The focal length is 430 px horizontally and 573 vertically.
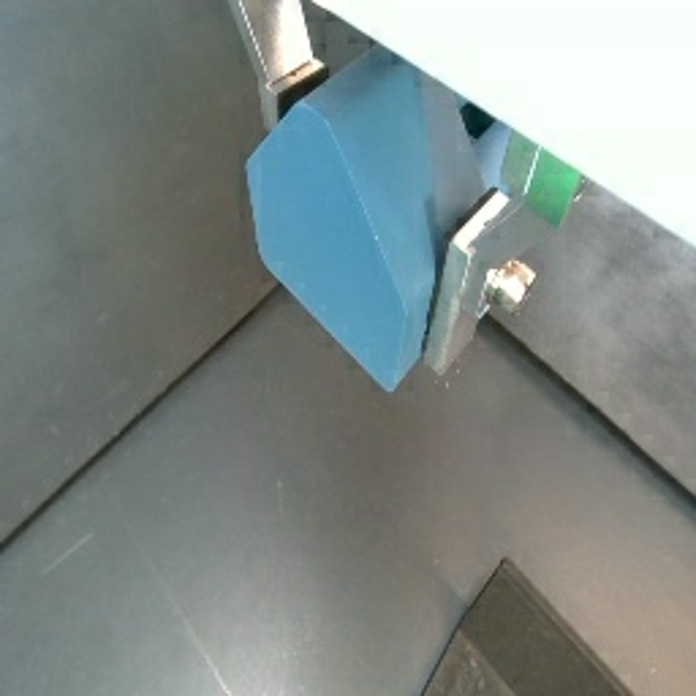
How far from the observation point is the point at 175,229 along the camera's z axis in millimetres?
278

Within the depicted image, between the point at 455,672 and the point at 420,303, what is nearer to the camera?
the point at 420,303

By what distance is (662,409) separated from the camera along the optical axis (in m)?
0.270

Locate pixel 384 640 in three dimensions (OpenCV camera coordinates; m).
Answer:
(0.025, 0.119, 0.233)

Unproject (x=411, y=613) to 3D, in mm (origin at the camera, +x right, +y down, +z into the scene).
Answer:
(41, 111, 239)

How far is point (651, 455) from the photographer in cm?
27.4

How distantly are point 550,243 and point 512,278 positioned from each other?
222mm

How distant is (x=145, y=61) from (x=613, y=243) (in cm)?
31.2

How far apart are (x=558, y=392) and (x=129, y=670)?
29.8 centimetres

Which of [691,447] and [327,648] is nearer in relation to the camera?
[327,648]

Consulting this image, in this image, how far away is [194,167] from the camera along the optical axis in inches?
11.06

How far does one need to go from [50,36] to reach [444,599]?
324mm

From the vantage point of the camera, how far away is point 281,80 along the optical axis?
146 mm

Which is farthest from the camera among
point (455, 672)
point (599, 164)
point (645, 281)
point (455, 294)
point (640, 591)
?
point (645, 281)

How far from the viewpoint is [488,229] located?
10.9cm

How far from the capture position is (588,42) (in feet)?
0.197

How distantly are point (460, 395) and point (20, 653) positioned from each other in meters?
0.282

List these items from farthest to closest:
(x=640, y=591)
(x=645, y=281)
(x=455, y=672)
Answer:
(x=645, y=281)
(x=640, y=591)
(x=455, y=672)

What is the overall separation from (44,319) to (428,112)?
0.754 feet

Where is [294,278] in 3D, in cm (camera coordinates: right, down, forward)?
(-1.6, -2.0, 15.5)

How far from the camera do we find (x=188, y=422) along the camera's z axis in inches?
11.10

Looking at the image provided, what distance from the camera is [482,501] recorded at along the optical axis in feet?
0.878

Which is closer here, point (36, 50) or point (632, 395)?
point (36, 50)
